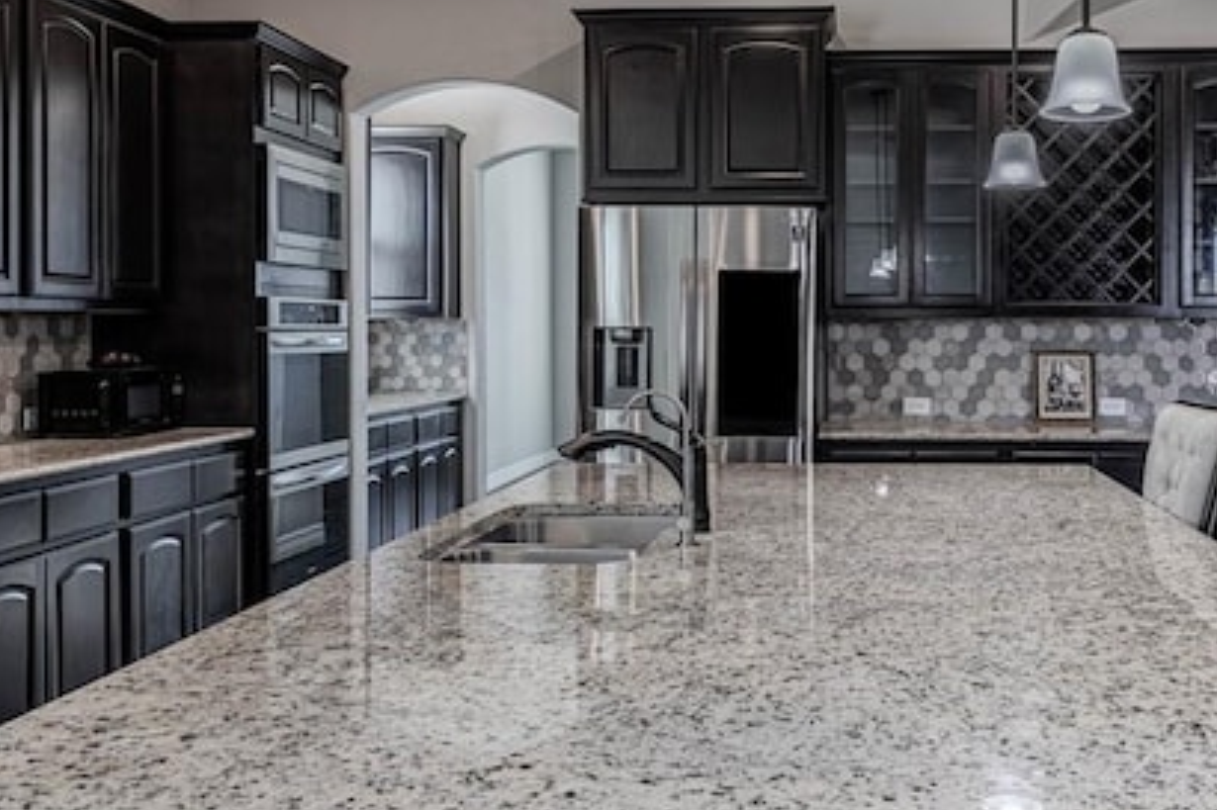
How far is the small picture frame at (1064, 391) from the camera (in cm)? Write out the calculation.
Opposite edges: (1064, 351), (1064, 422)
Physical size ≈ 28.9 cm
Apparent size = 422 − 351 = 71 px
Focal length ≈ 1270 px
Distance from the camera = focal length × physical size ÷ apparent size = 1270 × 28.9 ÷ 71 = 516.9 cm
